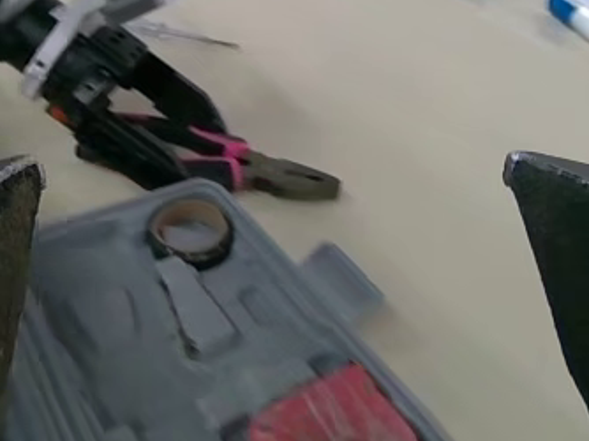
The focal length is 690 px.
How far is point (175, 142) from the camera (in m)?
0.410
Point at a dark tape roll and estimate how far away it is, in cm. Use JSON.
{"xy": [175, 216], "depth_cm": 35.6}
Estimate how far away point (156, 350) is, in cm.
29.1
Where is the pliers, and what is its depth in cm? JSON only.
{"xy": [217, 157], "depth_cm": 40.0}
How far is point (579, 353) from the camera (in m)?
0.084
